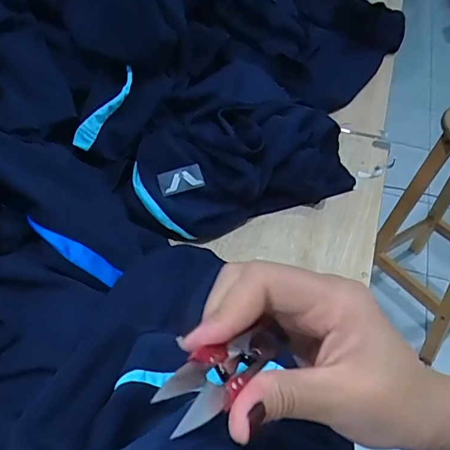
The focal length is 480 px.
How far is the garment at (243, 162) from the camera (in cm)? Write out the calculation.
Edges: (132, 190), (333, 120)
Actual span ≈ 27.7 cm
Span in pixels = √((333 − 132)² + (190 − 120)²) = 213 px
Distance = focal length × actual span ÷ span in pixels = 480 × 27.7 ÷ 213 = 62.4 cm
